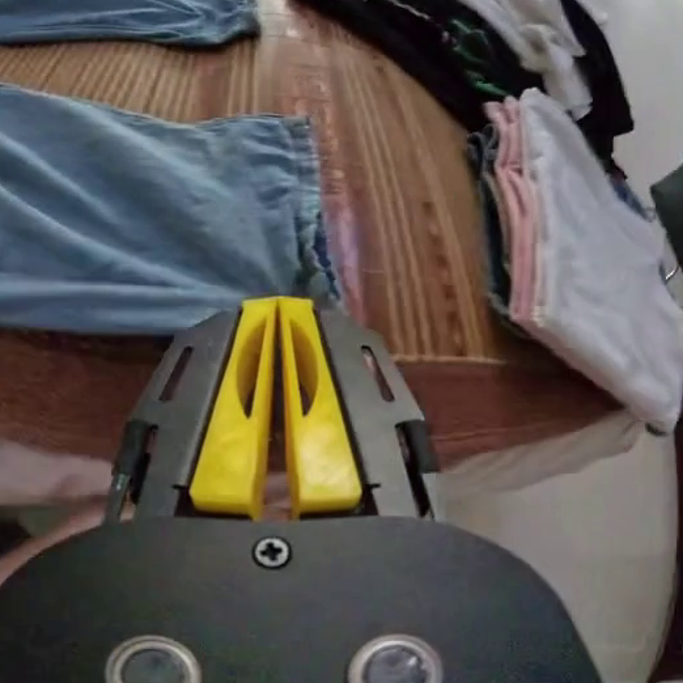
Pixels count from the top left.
| camera-to-spot at pixel (207,130) distance | 26.4 cm |
| d(the spot at pixel (12,484), the spot at pixel (84,220)) | 18.9 cm |
| range delta the spot at pixel (531,181) minus the spot at pixel (121,283) | 11.5 cm |
| nearer item, the spot at pixel (484,380) vs the spot at pixel (12,484) | the spot at pixel (12,484) |
| depth to the spot at pixel (68,327) | 18.8 cm |
| the spot at pixel (484,380) → the spot at pixel (531,181) length | 20.5 cm |
